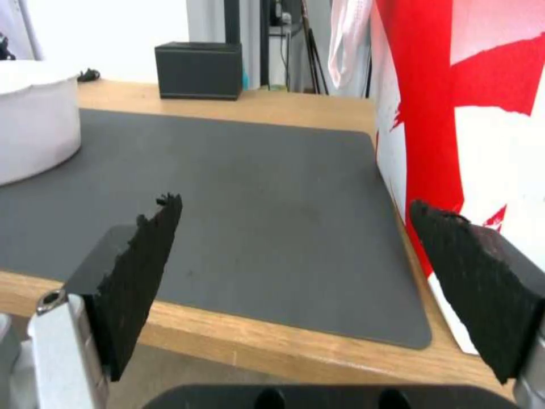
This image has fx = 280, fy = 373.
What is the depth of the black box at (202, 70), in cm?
69.8
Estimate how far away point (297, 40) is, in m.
2.559
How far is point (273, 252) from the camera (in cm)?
29.3
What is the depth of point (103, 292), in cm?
7.5
